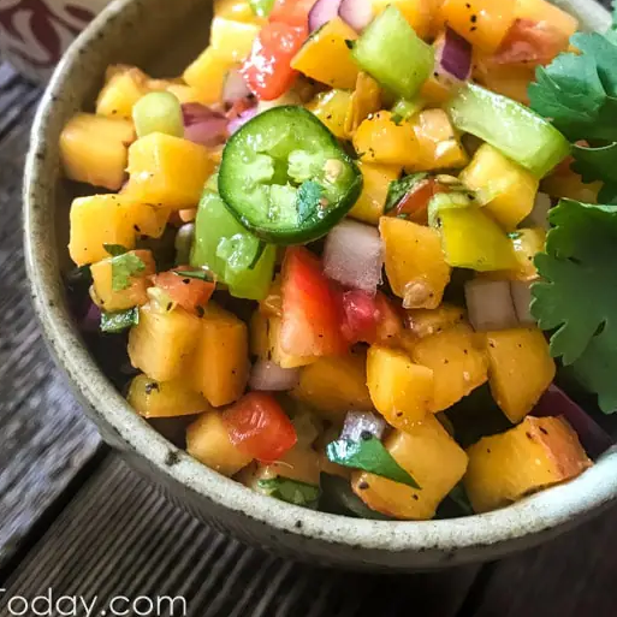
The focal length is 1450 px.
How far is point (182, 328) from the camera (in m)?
0.26
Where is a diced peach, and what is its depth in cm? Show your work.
Pixel: (522, 462)
Opposite edges: (464, 486), (577, 439)
Apparent size = √((577 - 464)² + (486 - 439)²) = 122 px
Real size ≈ 2.1 cm
Distance from the camera = focal length × real size / apparent size = 1450 × 2.1 / 122 = 25.0 cm
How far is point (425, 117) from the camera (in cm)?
27.5
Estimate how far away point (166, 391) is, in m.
0.26
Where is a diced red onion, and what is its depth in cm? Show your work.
Pixel: (575, 419)
Opposite edges: (543, 393), (607, 449)
Apparent size = √((607 - 543)² + (449 - 393)²) = 85 px
Real size ≈ 1.5 cm
Distance from the camera = focal length × real size / apparent size = 1450 × 1.5 / 85 = 25.6 cm
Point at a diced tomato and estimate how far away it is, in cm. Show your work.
Pixel: (309, 308)
Opposite edges: (298, 247), (318, 356)
Apparent size = √((318 - 298)² + (356 - 247)²) = 111 px
Real size ≈ 2.0 cm
Distance from the camera = focal length × real size / apparent size = 1450 × 2.0 / 111 = 26.1 cm
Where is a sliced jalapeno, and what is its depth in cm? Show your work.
Pixel: (288, 176)
Opposite edges: (231, 137), (344, 214)
Apparent size = √((344 - 231)² + (214 - 137)²) = 137 px
Real size ≈ 2.5 cm
Distance from the camera = focal length × real size / apparent size = 1450 × 2.5 / 137 = 26.5 cm
